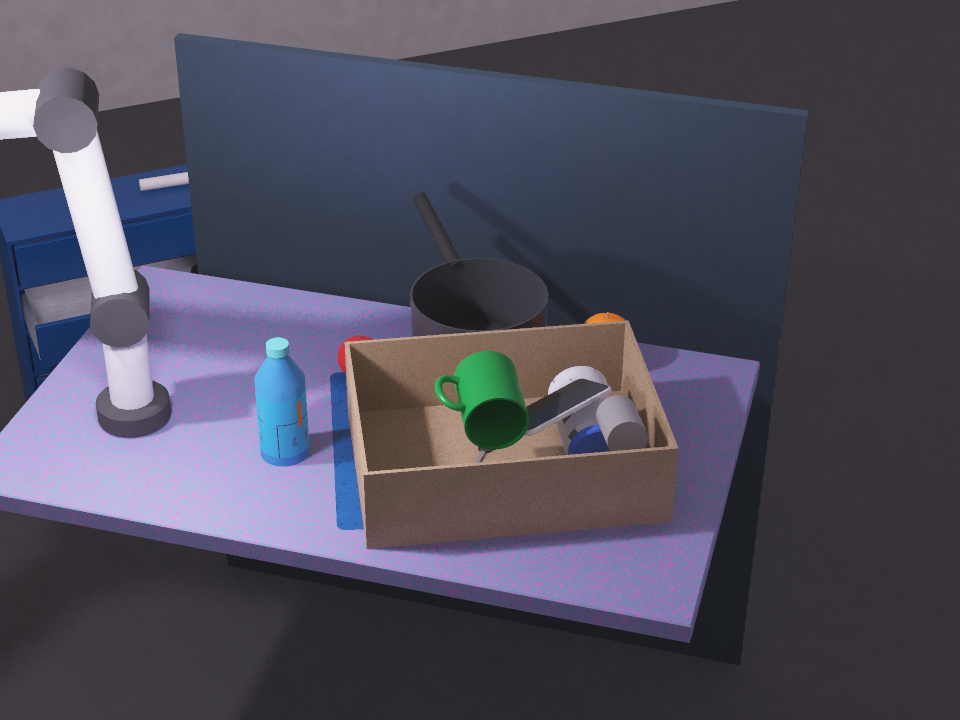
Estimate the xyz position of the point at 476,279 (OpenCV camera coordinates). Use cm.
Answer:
(-0.5, -12.1, 261.5)

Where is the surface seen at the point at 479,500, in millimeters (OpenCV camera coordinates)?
(-1, 178, 2206)

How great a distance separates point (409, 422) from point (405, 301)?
0.56 m

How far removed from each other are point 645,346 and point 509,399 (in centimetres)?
45.4

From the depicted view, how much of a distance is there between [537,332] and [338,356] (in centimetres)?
30.1

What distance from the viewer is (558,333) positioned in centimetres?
243.8

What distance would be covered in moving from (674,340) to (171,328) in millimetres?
820

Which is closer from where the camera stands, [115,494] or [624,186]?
[115,494]

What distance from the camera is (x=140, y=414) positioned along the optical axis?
2.40 metres

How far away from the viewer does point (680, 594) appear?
2156mm

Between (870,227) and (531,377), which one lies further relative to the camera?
(870,227)

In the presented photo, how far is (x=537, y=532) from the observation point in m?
2.25

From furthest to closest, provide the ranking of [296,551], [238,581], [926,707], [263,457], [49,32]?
[49,32] > [238,581] > [926,707] > [263,457] > [296,551]

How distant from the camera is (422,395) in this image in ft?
8.09

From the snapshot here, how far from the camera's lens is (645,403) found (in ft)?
7.72

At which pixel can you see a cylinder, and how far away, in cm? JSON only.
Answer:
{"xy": [621, 424], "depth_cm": 221.4}

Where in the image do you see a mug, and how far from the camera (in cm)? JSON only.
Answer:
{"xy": [482, 387], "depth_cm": 223.4}

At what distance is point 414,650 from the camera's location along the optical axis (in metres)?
3.25

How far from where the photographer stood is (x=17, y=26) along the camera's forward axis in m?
4.87
